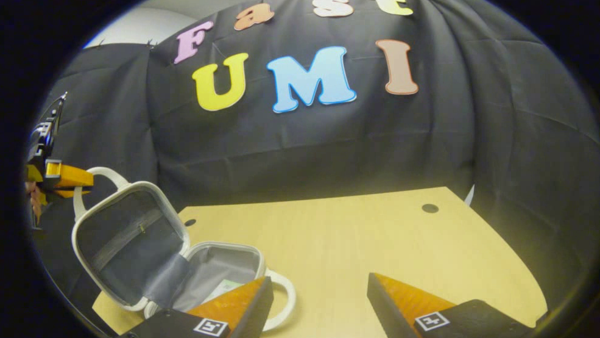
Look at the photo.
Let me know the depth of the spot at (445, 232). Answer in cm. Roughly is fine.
38 centimeters

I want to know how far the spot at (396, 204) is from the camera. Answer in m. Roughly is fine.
0.57 meters

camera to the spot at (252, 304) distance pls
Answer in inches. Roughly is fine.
4 inches

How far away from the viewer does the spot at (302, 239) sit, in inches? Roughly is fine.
19 inches

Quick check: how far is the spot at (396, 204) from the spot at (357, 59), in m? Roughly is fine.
0.68 meters

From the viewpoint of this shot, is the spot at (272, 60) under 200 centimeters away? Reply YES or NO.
YES

